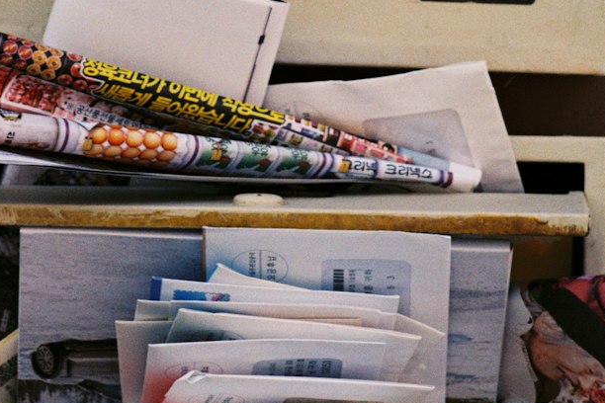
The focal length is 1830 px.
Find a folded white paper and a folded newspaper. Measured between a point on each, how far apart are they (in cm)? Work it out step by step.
Folded white paper: at (418, 117), depth ≈ 82.5 cm
Folded newspaper: at (116, 117), depth ≈ 80.7 cm
Difference in the image plane ≈ 13.6 cm
Depth difference = 82.5 − 80.7 = 1.8 cm
Distance = √(difference in the image plane² + depth difference²) = √(13.6² + 1.8²) = 13.7 cm
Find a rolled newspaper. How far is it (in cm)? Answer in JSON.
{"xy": [120, 90], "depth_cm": 79.4}
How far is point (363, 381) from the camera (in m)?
0.77
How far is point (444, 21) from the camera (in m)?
0.84
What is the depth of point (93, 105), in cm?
80.6
